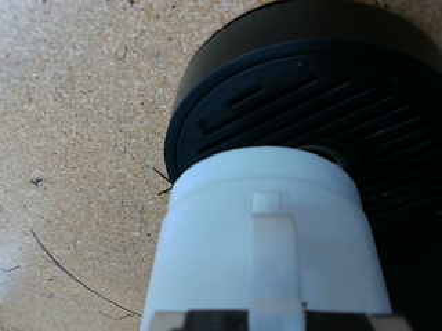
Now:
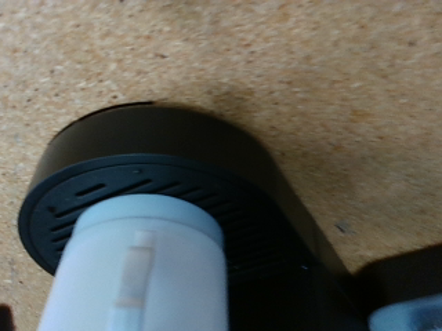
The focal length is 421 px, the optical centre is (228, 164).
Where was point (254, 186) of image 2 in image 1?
[441, 78]
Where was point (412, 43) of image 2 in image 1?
out of view
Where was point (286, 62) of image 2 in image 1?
out of view
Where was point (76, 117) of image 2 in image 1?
[221, 25]
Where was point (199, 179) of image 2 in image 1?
[373, 72]
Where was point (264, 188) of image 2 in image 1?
out of view
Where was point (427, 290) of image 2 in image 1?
out of view
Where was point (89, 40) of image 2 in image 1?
out of view
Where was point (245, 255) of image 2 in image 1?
[410, 181]
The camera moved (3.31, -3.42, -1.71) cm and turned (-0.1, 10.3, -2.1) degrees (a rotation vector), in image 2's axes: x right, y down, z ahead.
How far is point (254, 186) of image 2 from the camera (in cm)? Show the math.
Same point in image 1: (441, 78)
Lens distortion: small
With the camera's turn undone = (441, 78) rotated by (0.1, -10.3, 2.1) degrees = (356, 89)
Disparity in x = 356 - 254 = 102 px
Pixels from centre = 356 - 228 = 128 px
Depth = (focal length × move right - pixels from centre × move ahead) / disparity = (421 × 3.31 - 128 × (-1.71)) / 102 = (1393.51 - (-218.88)) / 102 = 1612.39 / 102 = 15.8 cm
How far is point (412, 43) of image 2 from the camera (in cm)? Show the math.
Same point in image 1: out of view, so can't triangulate
Depth by eye ≈ 15.2 cm
